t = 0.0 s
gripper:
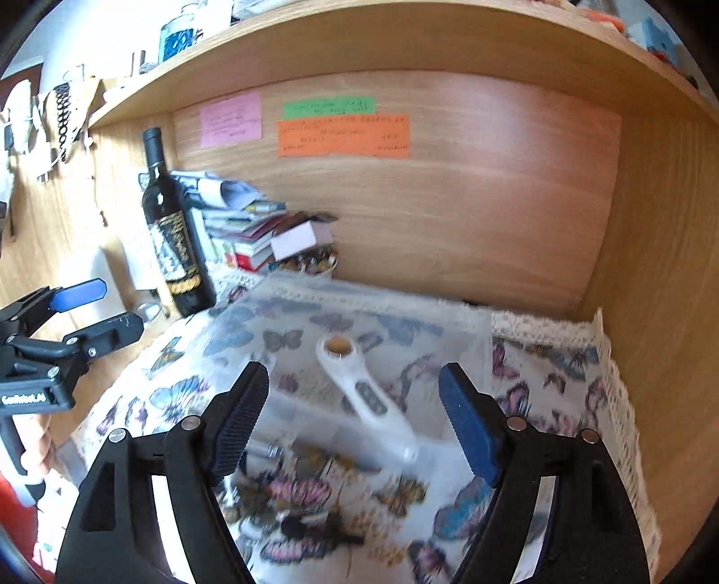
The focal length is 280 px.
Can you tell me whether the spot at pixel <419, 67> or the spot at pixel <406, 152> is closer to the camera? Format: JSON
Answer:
{"estimate": "spot at pixel <419, 67>"}
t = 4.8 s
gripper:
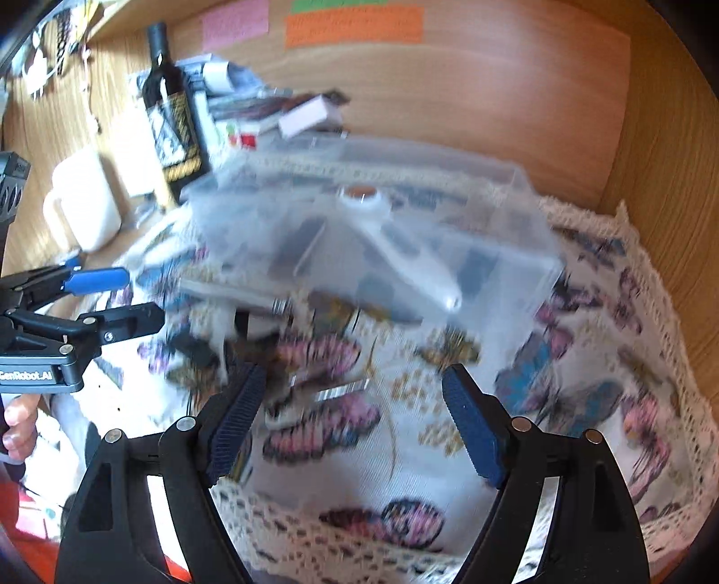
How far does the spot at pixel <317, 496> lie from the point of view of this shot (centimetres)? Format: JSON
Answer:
{"estimate_cm": 10.5}
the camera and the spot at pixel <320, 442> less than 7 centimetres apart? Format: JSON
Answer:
{"estimate": false}
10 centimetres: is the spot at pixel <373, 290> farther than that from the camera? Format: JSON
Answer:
{"estimate": true}
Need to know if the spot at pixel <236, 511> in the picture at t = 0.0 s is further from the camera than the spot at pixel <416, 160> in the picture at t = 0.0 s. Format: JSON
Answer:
{"estimate": false}
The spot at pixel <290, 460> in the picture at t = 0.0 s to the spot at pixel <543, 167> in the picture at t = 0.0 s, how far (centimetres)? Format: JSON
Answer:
{"estimate_cm": 44.4}
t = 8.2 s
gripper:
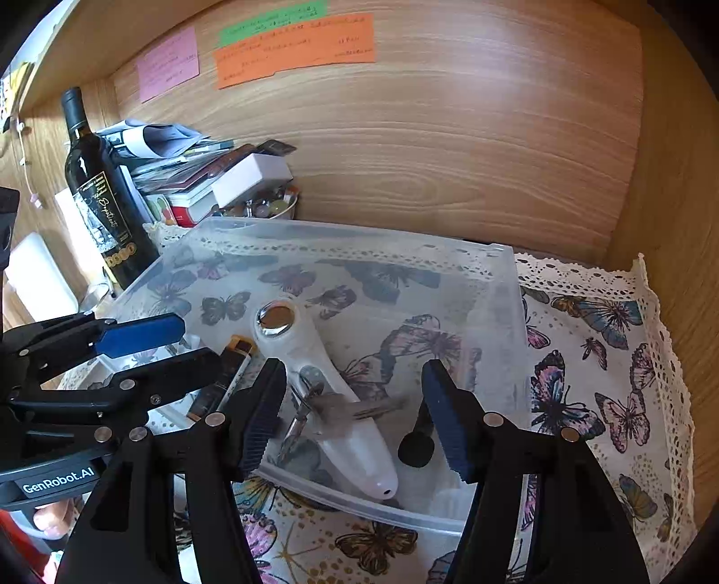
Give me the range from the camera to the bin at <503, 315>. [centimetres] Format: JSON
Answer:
{"estimate_cm": 20.8}
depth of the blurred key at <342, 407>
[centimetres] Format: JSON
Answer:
{"estimate_cm": 14.4}
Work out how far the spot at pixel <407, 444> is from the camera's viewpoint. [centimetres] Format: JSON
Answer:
{"estimate_cm": 13.5}
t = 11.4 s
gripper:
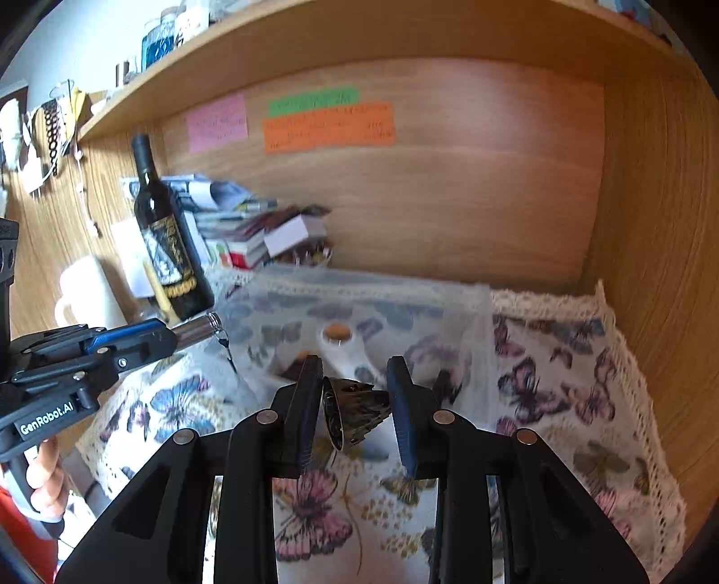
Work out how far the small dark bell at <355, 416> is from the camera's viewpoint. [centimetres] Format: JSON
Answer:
{"estimate_cm": 11.8}
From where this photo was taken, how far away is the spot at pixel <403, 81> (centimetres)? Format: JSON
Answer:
{"estimate_cm": 27.7}
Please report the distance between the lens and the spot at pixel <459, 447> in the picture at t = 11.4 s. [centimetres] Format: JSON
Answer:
{"estimate_cm": 6.3}
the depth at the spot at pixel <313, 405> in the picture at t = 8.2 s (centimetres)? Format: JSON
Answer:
{"estimate_cm": 14.4}
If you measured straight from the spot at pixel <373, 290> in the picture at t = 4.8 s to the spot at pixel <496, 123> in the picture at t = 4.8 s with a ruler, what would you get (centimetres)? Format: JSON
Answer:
{"estimate_cm": 31.8}
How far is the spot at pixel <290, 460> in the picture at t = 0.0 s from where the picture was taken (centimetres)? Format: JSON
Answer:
{"estimate_cm": 20.4}
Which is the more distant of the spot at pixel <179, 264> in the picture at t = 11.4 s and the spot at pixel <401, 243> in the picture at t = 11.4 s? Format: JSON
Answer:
{"estimate": "spot at pixel <401, 243> in the picture at t = 11.4 s"}
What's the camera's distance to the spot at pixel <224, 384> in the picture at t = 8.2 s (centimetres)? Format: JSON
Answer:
{"estimate_cm": 17.0}
